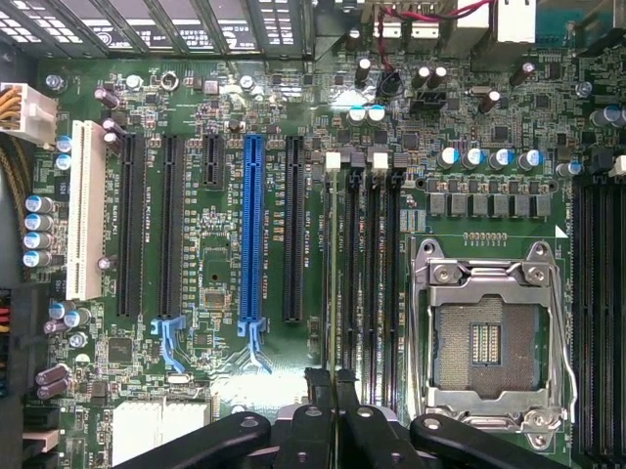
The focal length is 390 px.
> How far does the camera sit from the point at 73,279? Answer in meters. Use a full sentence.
The point at 73,279 is at a depth of 0.181 meters.
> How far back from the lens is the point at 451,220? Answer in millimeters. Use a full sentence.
The range from the camera to the point at 451,220 is 193 millimeters.
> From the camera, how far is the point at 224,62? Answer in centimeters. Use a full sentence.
The camera is separated from the point at 224,62 by 19.7 centimeters.
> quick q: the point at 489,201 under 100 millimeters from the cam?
No.
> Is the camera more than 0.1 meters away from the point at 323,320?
Yes.
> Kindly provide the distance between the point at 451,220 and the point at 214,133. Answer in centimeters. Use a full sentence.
Going straight from the point at 451,220 to the point at 214,133 covers 12.8 centimeters.
